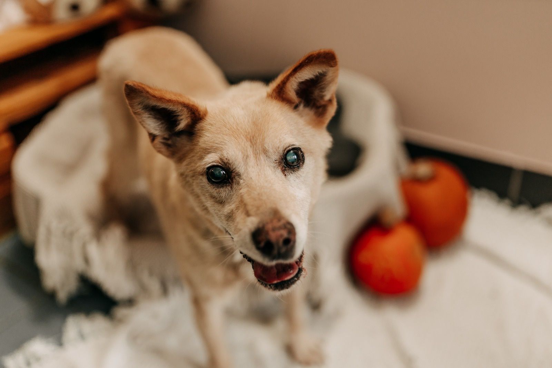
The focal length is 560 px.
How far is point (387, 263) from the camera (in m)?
0.700
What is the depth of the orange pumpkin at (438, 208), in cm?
75.1
